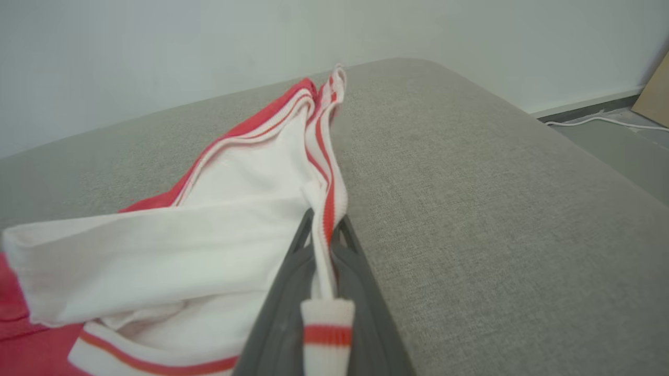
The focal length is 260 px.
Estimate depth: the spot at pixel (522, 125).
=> 20 centimeters
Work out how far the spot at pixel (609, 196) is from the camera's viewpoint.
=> 14 centimeters
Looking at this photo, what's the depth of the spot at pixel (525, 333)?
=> 10 centimeters
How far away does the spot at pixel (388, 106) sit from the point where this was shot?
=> 24 centimeters
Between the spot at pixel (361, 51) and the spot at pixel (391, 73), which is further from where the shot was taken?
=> the spot at pixel (361, 51)
